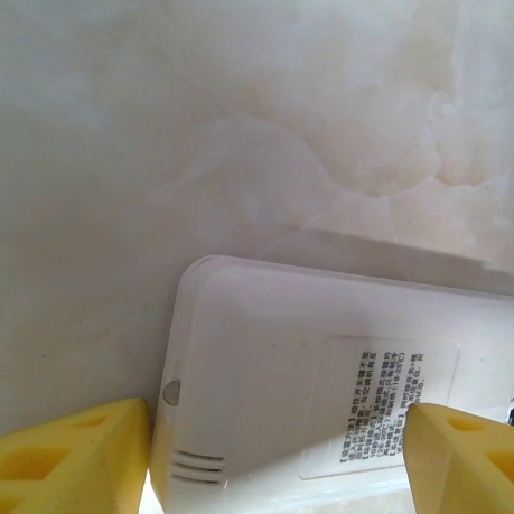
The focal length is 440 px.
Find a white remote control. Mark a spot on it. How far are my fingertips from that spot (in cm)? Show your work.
Where the fingertips would meet: pixel (278, 423), depth ≈ 9.4 cm
White remote control: pixel (293, 382), depth ≈ 8.9 cm
Forward = object depth - fingertip depth = 8.9 - 9.4 = -0.5 cm
Right of the fingertips ≈ 0.3 cm
Down from the fingertips ≈ -1.0 cm
Straight-line distance = sqrt(forward^2 + right^2 + down^2) = sqrt((-0.5)^2 + 0.3^2 + (-1.0)^2) = 1.2 cm
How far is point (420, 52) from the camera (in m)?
0.111
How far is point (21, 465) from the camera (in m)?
0.071
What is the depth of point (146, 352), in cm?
9.2
